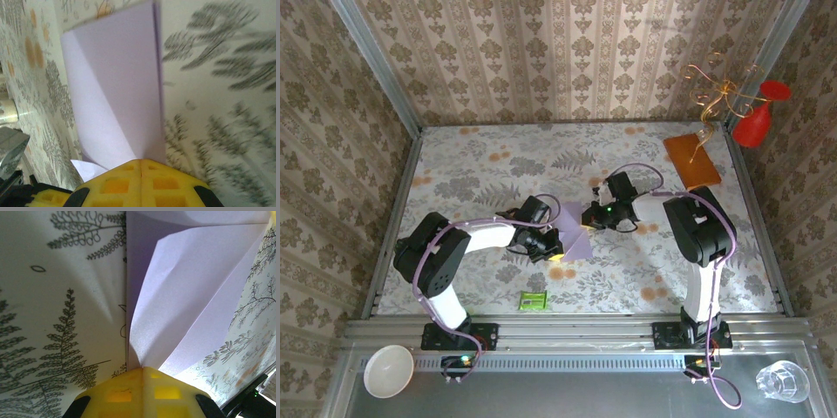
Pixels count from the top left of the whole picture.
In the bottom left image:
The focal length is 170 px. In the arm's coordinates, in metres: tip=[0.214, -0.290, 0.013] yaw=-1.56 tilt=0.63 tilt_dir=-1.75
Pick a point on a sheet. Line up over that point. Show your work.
Sheet: at (185, 284)
Where the gripper would land: (141, 374)
Offset right in the image ≈ 0.027 m
Offset up in the image ≈ 0.047 m
Image right, in the arm's axes = (cos(yaw), sin(yaw)) = (cos(-1.56), sin(-1.56)) = (0.011, -1.000)
Image up, in the arm's axes = (-sin(yaw), cos(yaw)) = (1.000, 0.011)
Move = offset right · image right + offset up · image up = 0.027 · (0.011, -1.000) + 0.047 · (1.000, 0.011) = (0.047, -0.026) m
Goal = tip + move = (0.214, -0.290) + (0.047, -0.026) = (0.261, -0.316) m
Length of the move = √(0.047² + (-0.026)²) = 0.054 m
Already lined up (within 0.02 m)? 0.054 ≥ 0.02, so no
